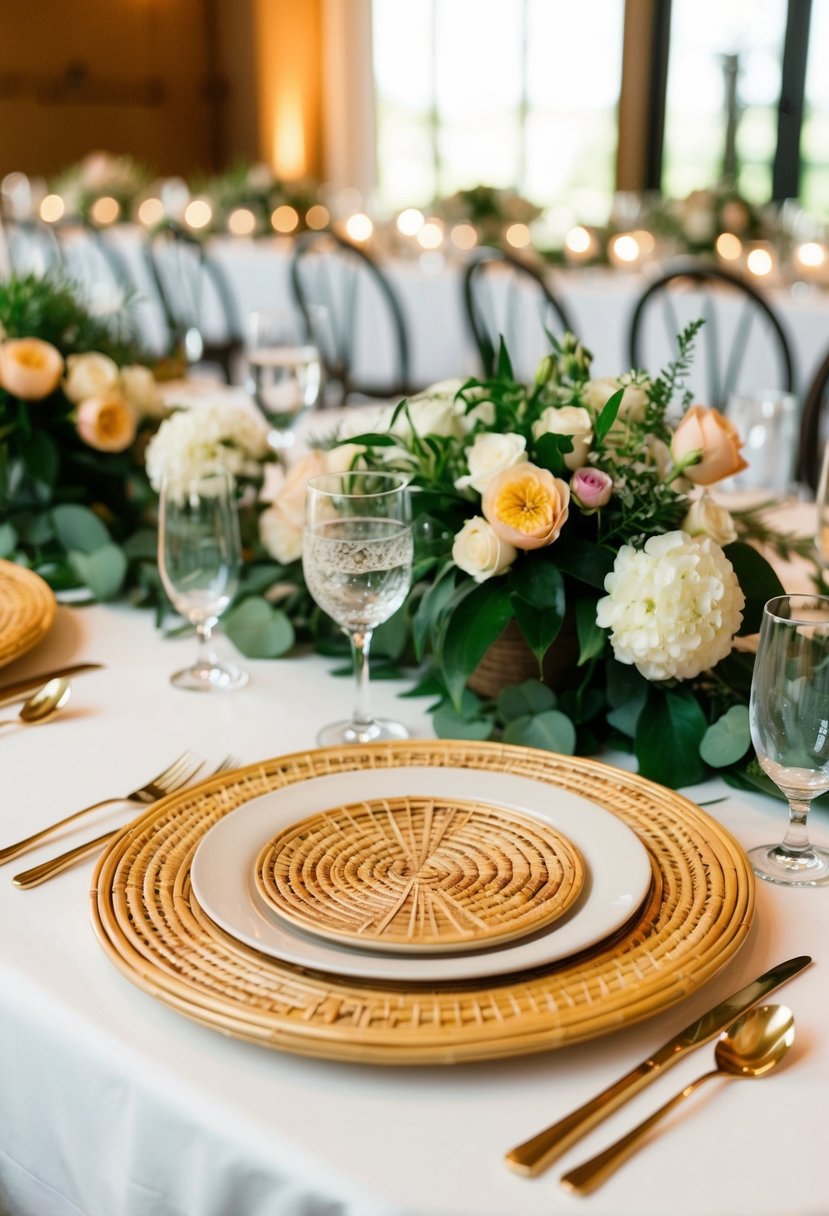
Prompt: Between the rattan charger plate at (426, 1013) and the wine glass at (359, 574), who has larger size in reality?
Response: The rattan charger plate

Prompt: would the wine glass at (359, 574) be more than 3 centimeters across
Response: Yes

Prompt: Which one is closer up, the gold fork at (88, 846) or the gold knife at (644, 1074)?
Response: The gold knife

